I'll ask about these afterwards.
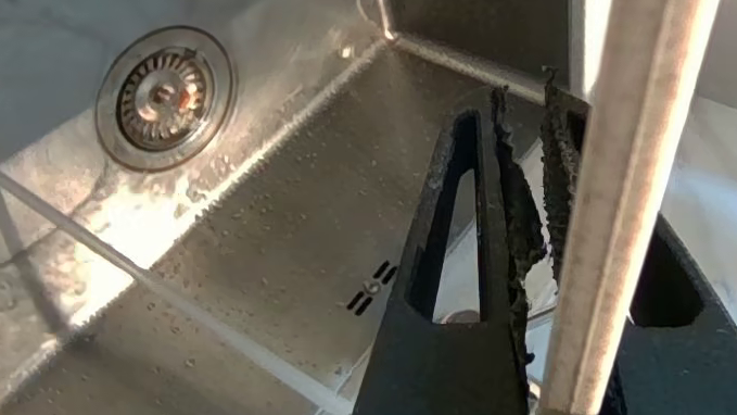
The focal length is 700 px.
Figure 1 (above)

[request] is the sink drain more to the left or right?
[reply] left
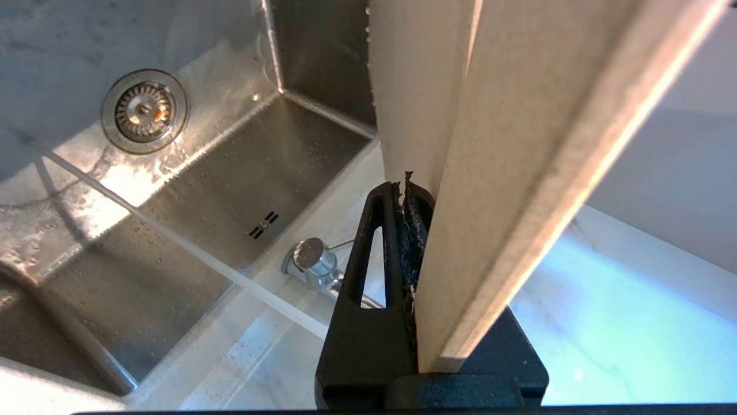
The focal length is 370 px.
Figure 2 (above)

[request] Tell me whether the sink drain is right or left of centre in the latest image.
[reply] left
